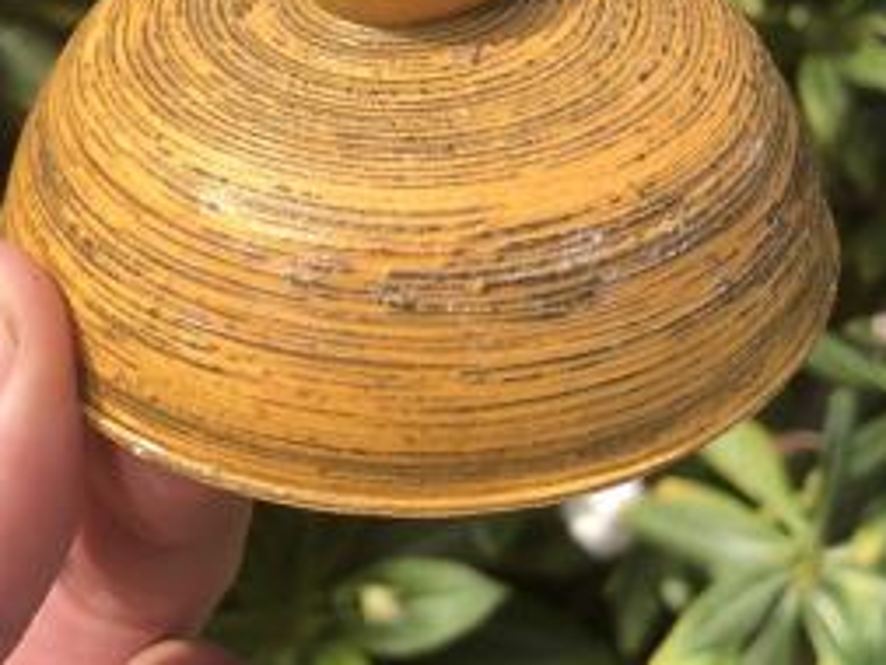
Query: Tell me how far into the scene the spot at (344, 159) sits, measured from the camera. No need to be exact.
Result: 33 cm.
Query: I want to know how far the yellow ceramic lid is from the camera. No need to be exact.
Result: 33 cm.
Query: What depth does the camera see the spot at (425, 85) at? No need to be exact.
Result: 33 cm.
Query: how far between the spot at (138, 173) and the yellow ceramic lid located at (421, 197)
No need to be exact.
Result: 3 cm.
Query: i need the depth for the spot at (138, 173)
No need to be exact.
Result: 34 cm.
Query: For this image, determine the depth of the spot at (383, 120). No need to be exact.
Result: 33 cm.
